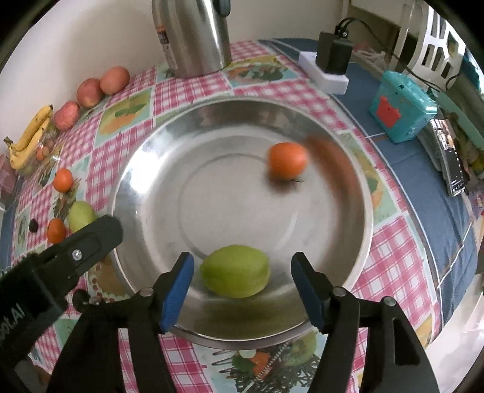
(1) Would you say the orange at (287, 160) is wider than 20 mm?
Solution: yes
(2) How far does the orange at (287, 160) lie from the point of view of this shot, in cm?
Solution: 15.2 cm
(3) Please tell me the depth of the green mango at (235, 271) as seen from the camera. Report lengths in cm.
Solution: 11.7 cm
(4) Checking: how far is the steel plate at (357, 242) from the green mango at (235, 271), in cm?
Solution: 9.4 cm
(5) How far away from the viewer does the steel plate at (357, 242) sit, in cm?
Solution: 12.0 cm
